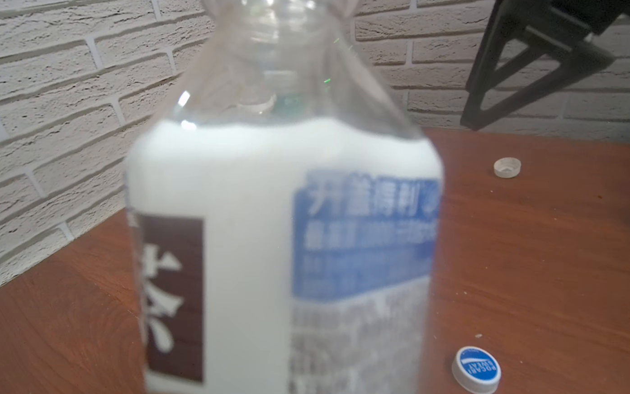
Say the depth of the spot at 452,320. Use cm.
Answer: 30.4
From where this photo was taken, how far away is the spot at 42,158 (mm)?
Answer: 422
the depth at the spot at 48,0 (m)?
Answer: 0.399
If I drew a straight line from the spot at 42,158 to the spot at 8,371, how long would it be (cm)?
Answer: 29.7
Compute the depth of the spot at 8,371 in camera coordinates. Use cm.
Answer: 27.1
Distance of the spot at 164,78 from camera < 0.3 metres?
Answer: no
